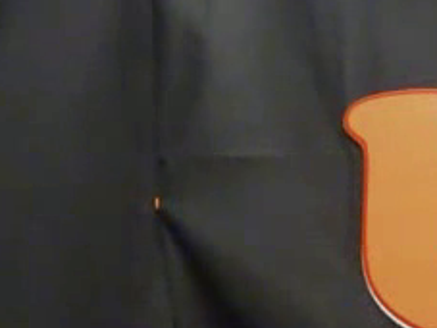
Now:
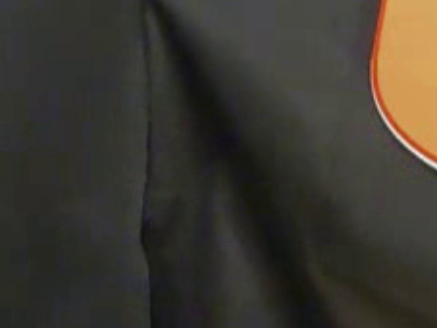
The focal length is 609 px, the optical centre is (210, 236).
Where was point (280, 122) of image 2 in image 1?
[290, 315]
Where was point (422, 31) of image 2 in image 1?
[400, 220]
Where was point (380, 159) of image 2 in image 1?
out of view
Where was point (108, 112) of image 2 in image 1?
[138, 318]
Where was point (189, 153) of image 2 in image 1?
out of view
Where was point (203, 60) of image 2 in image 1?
[216, 266]
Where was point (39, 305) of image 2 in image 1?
out of view
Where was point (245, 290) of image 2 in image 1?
out of view
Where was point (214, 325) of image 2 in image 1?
out of view
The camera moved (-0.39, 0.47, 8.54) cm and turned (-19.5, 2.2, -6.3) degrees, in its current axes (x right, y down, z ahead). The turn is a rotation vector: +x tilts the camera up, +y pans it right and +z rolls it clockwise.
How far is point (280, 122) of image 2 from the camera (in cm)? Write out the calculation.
In image 1: (290, 315)
Lens distortion: too large to triangulate
Depth ≈ 61.7 cm
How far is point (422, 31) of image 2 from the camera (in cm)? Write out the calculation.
In image 1: (400, 220)
Lens distortion: too large to triangulate
Depth ≈ 50.6 cm
